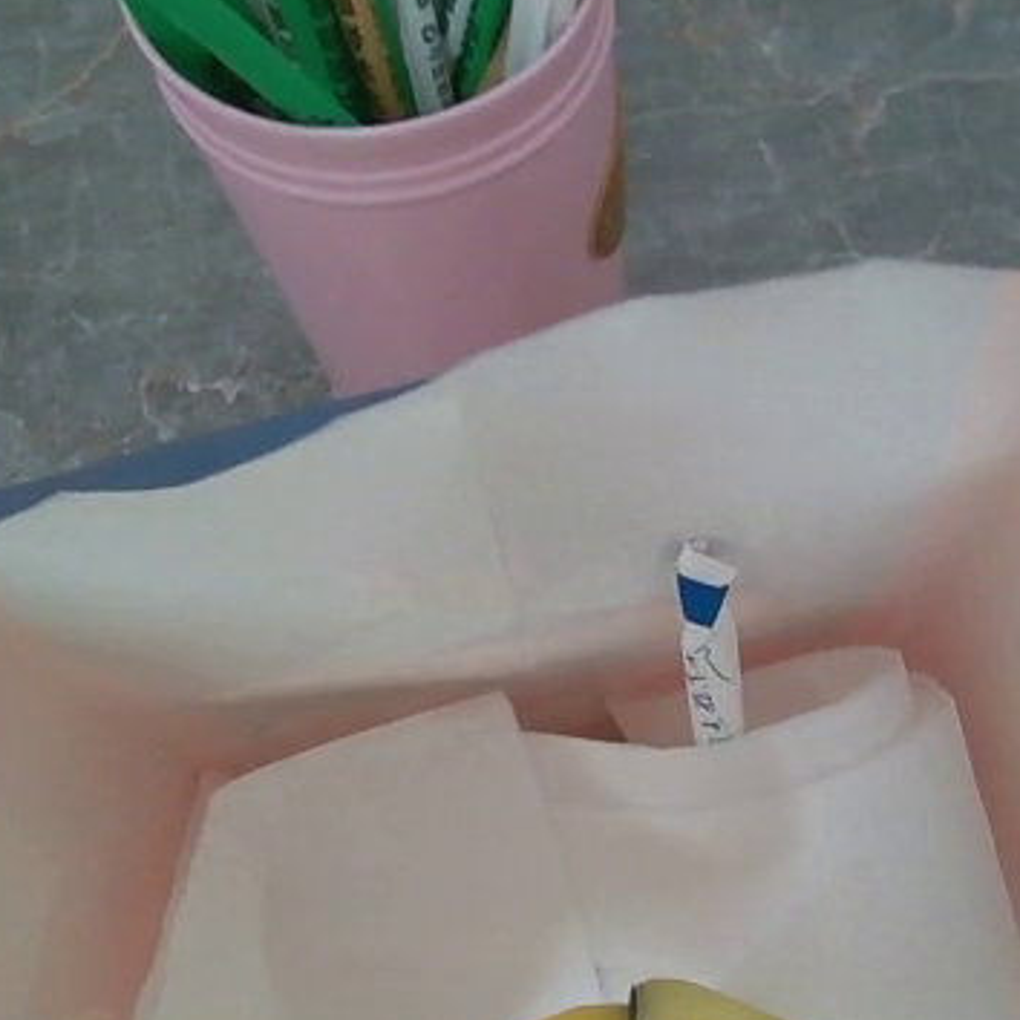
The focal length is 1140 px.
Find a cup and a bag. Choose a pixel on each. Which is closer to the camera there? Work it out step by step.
Cup: at (430, 240), depth ~ 26.2 cm
Bag: at (949, 465), depth ~ 10.4 cm
Compare the depths: 10.4 < 26.2
Closer: bag
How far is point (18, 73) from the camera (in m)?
0.435
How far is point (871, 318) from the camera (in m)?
0.091
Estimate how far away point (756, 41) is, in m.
0.428
